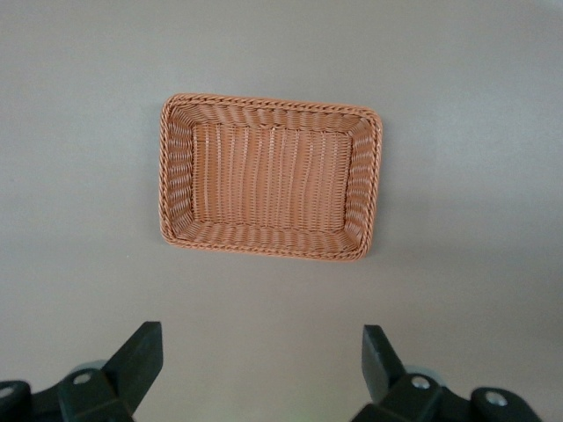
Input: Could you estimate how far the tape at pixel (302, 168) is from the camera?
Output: I can't see the tape here.
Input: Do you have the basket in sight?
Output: Yes
